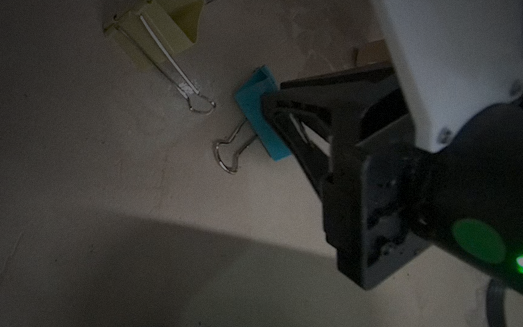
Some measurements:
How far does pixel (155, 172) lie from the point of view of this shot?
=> I'd say 0.224 metres.
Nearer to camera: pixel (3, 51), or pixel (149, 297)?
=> Closer: pixel (3, 51)
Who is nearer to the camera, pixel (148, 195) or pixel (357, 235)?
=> I'd say pixel (357, 235).
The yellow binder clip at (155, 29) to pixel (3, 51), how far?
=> 0.077 metres
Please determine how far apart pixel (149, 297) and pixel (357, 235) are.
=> Just about 0.107 metres.
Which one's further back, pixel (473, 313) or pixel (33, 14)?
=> Pixel (473, 313) is farther.
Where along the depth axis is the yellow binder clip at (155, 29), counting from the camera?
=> Close to 0.197 metres.
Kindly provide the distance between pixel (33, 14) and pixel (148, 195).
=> About 0.109 metres apart.
